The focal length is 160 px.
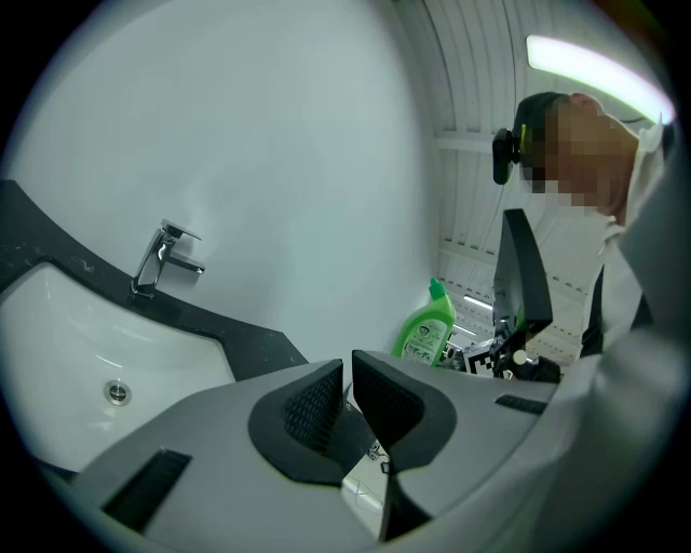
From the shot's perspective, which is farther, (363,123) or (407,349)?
(363,123)

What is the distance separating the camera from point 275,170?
0.40 metres

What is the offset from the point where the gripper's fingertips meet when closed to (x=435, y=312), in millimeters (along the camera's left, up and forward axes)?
(-145, -12, 148)

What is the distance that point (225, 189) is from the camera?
326 mm

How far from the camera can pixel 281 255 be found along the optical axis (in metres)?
0.52

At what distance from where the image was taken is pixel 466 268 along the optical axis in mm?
2732

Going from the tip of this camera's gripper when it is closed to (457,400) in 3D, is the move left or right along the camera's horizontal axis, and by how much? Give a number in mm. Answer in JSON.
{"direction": "right", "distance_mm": 37}

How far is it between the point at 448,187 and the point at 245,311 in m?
2.26

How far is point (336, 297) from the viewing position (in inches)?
33.00

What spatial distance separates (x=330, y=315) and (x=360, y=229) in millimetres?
477

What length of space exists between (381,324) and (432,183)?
1493 millimetres

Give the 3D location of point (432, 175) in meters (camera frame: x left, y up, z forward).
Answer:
(-0.808, 0.937, 1.296)

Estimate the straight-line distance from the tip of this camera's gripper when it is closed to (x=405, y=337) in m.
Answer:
0.18

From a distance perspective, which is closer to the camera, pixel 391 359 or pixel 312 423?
pixel 312 423

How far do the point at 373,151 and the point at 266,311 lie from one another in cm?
82.6

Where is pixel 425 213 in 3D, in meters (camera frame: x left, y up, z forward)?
(-0.785, 0.610, 1.470)

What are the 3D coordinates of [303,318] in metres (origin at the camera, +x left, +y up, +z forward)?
(0.193, -0.196, 0.709)

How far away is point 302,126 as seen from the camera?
15.38 inches

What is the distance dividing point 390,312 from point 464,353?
151.0 cm

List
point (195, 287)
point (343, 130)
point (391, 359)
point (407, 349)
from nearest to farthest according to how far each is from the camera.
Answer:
point (391, 359) → point (407, 349) → point (195, 287) → point (343, 130)

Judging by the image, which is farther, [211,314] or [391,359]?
[211,314]

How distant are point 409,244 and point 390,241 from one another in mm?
417

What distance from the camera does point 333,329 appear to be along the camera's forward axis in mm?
925

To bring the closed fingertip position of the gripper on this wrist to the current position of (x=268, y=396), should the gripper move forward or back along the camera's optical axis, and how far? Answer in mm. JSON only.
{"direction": "back", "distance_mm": 52}

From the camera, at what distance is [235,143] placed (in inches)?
11.50

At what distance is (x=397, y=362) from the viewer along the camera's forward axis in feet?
0.29

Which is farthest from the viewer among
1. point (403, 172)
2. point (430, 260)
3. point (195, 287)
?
point (430, 260)
